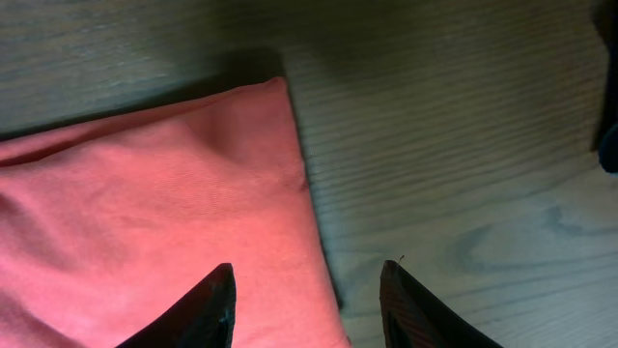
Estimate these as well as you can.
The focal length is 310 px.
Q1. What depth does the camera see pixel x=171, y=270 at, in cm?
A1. about 17.7 cm

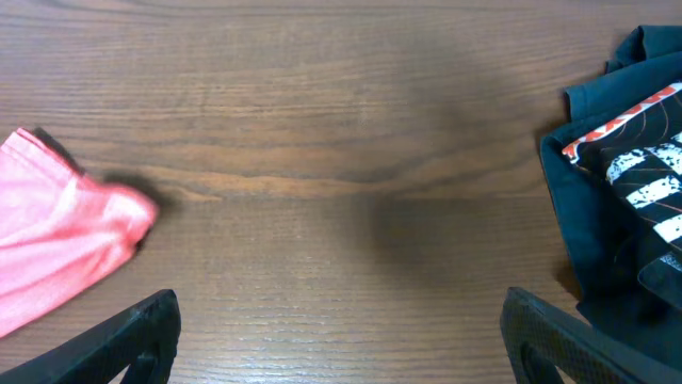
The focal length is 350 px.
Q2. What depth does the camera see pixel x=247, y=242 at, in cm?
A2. about 26.7 cm

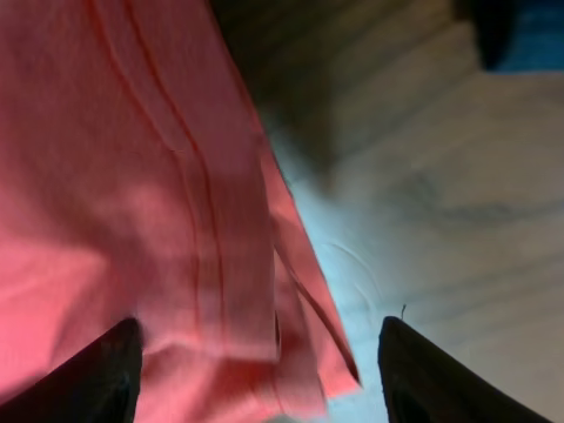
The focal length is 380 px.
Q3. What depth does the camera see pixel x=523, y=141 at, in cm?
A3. about 11.8 cm

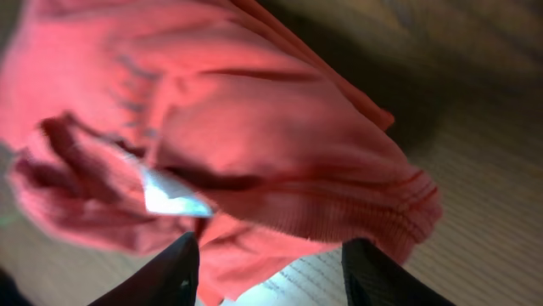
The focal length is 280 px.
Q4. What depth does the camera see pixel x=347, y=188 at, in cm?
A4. about 10.6 cm

